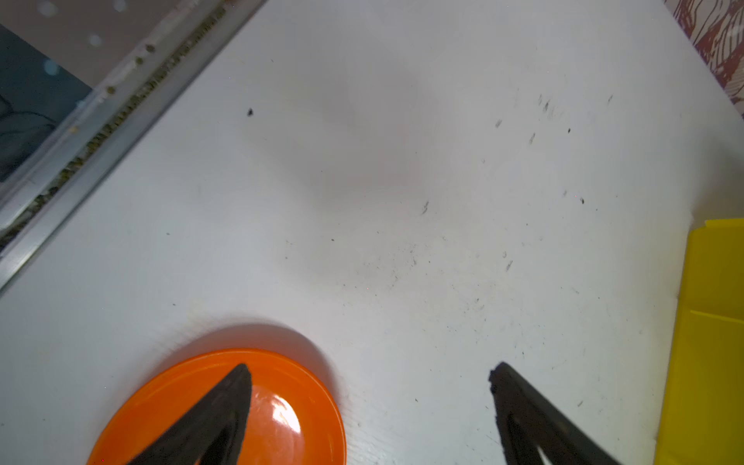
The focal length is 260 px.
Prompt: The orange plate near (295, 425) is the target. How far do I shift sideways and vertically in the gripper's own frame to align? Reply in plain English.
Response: The gripper should go 5.2 centimeters left and 11.6 centimeters down.

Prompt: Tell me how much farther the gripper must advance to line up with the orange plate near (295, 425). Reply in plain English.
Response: 4.8 centimeters forward.

